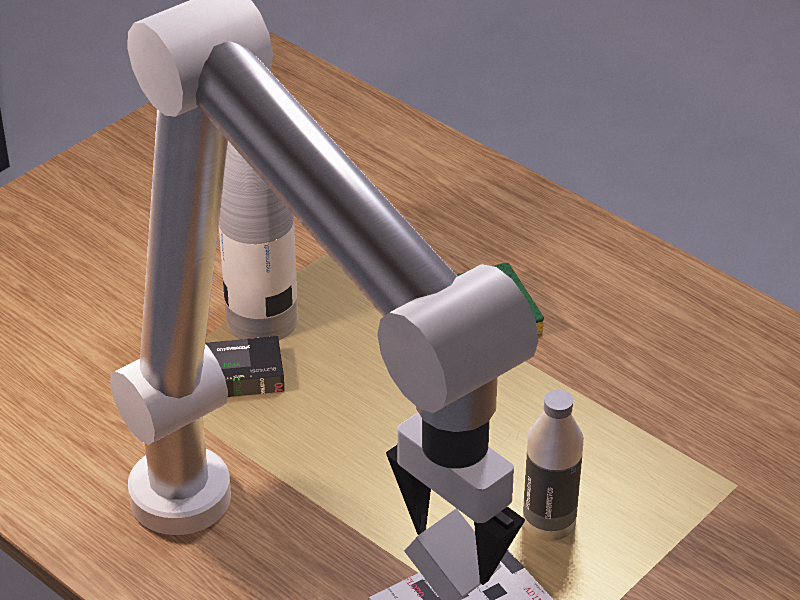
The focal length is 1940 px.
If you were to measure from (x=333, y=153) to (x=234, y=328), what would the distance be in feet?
2.648

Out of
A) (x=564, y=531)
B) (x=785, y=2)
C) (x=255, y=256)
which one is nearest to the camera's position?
(x=564, y=531)

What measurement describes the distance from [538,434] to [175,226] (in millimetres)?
472

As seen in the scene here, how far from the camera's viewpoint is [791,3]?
4326mm

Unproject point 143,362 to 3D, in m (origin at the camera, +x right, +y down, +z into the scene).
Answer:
(-0.260, 0.063, 1.966)

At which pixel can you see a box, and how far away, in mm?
(250, 365), 2264 mm

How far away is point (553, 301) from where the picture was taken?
239.2cm

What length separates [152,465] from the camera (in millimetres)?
2072

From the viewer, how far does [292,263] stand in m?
2.286

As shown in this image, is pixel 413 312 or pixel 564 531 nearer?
pixel 413 312

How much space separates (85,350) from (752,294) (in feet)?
2.692

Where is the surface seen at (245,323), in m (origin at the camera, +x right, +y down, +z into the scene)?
(-0.185, 0.028, 2.315)

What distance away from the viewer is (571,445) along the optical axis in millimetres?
2012

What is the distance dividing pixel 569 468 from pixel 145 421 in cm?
44.3

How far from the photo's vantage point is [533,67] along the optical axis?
4.135m

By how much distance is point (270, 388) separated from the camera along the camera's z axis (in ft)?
7.422

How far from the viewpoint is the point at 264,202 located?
2193mm

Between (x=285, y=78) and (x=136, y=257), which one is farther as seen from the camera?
(x=285, y=78)
